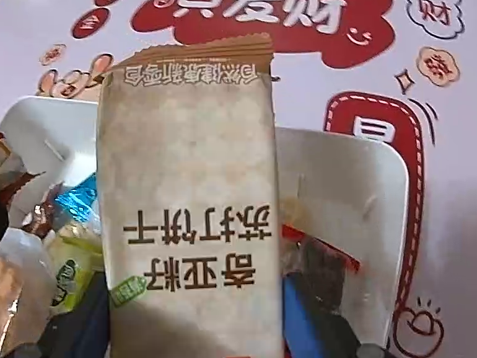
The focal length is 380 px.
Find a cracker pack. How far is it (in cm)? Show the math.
Pixel: (189, 225)
Edges: (102, 229), (278, 220)
Size in pixels = √((278 − 102)² + (229 − 220)²) = 176 px
Physical size ≈ 5.5 cm
Depth = focal length × physical size ÷ size in pixels = 380 × 5.5 ÷ 176 = 11.9 cm
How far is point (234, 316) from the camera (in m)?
0.110
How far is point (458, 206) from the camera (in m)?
0.264
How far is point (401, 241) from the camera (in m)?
0.180
